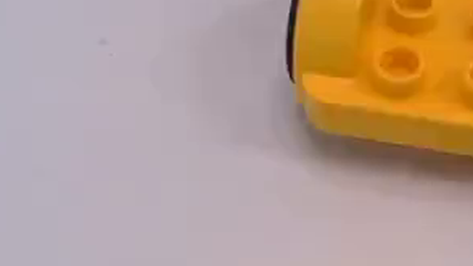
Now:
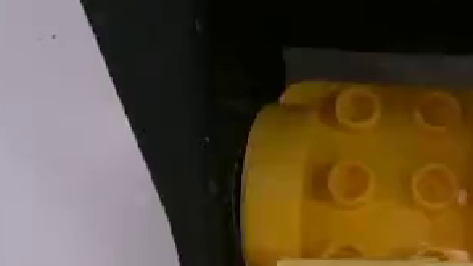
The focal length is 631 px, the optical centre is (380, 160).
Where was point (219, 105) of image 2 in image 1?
moved
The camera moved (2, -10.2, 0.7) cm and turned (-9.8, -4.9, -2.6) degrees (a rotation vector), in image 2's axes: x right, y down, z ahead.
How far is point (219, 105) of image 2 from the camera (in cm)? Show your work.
In image 1: it moved, so can't triangulate
Depth by eye ≈ 10.6 cm
